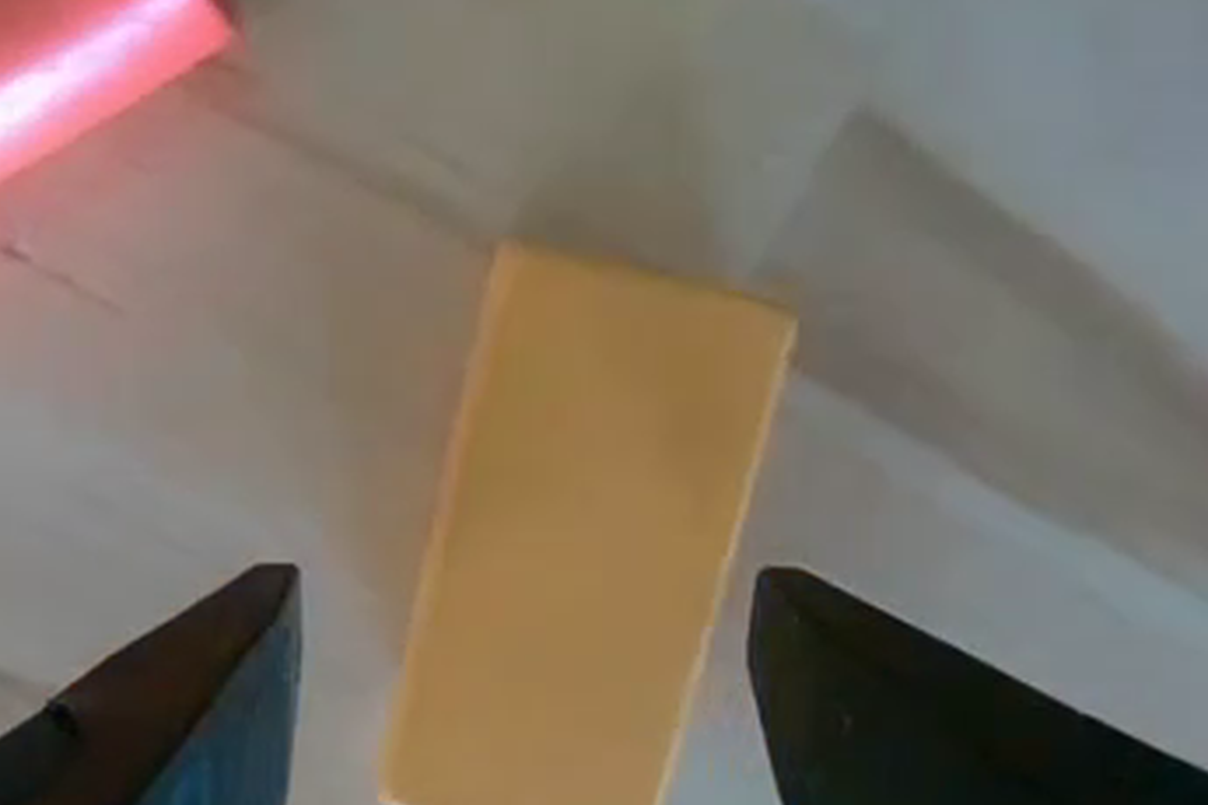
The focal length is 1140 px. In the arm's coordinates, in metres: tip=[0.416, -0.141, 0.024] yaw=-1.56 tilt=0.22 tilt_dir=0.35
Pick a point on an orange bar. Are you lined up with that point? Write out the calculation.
Orange bar: at (582, 547)
Going straight down, the gripper lands at: (545, 604)
Error right in the image ≈ 0.004 m
Error up in the image ≈ 0.006 m
Image right, in the arm's axes = (cos(yaw), sin(yaw)) = (cos(-1.56), sin(-1.56)) = (0.011, -1.000)
Image up, in the arm's axes = (-sin(yaw), cos(yaw)) = (1.000, 0.011)
Move = error right × image right + error up × image up = 0.004 × (0.011, -1.000) + 0.006 × (1.000, 0.011) = (0.006, -0.004) m
Target = tip + move = (0.416, -0.141) + (0.006, -0.004) = (0.422, -0.145) m
Length of the move = √(0.006² + (-0.004)²) = 0.007 m
Lined up (within 0.02 m)? 0.007 < 0.02, so yes
